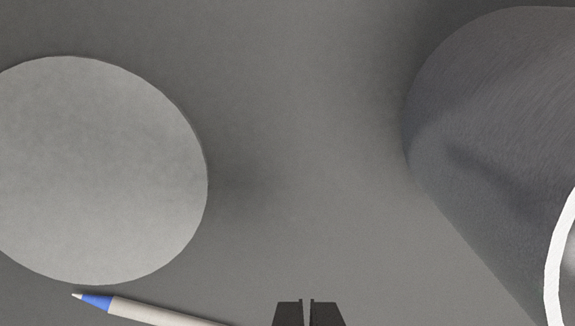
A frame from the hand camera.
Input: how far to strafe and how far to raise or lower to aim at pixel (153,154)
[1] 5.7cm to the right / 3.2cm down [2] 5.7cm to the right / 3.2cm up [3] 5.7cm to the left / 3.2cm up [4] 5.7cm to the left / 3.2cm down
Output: [3] 5.7cm to the left / 3.2cm up
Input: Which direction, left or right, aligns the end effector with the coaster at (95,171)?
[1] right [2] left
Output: [2] left
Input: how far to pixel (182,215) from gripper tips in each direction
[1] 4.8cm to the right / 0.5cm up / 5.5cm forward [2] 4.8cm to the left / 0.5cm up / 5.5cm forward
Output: [2] 4.8cm to the left / 0.5cm up / 5.5cm forward
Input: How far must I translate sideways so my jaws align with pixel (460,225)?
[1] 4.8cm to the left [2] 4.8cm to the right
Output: [2] 4.8cm to the right
